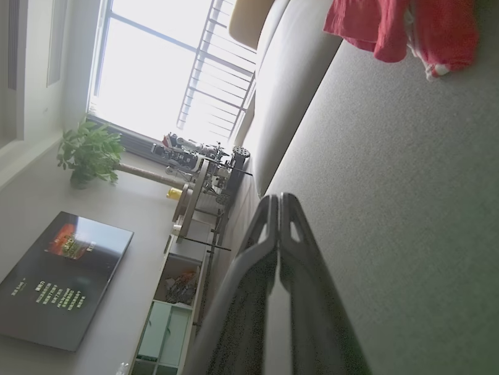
> Is the TV too wide relative to a 33 cm gripper opening? Return a boolean.
true
> Which horizontal direction should the TV be moved so that it is in the centre of the image, not off to one side?
right
